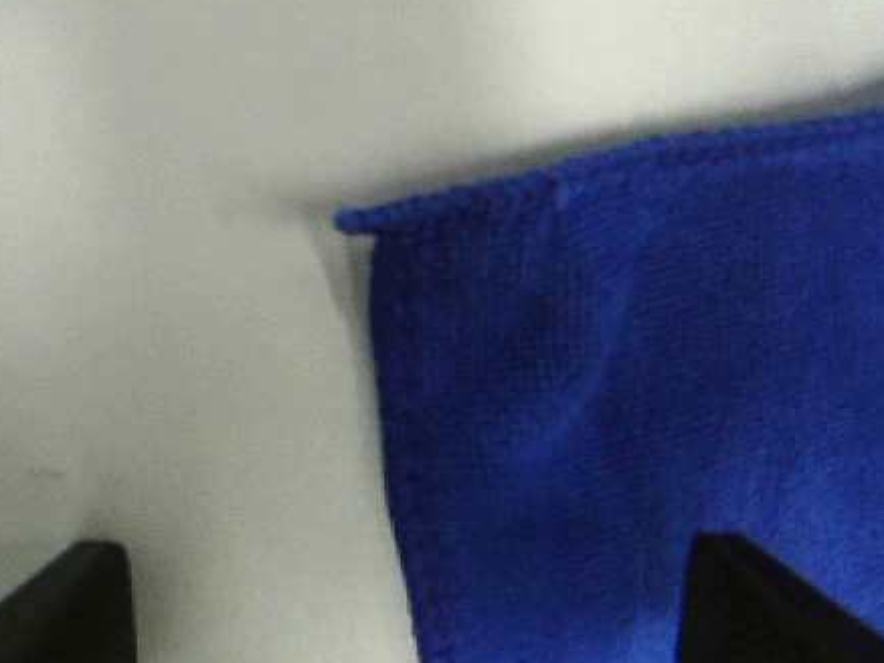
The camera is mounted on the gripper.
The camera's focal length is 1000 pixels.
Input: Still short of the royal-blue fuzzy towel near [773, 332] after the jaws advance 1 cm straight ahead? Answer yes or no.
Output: Yes.
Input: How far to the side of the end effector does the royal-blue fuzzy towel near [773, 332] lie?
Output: 4.9 cm right.
